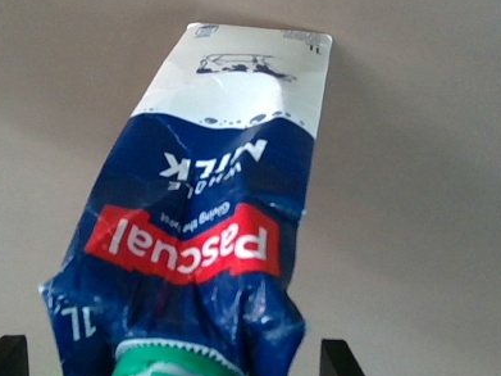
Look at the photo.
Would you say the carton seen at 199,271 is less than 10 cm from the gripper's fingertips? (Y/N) Y
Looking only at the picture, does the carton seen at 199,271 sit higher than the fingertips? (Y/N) Y
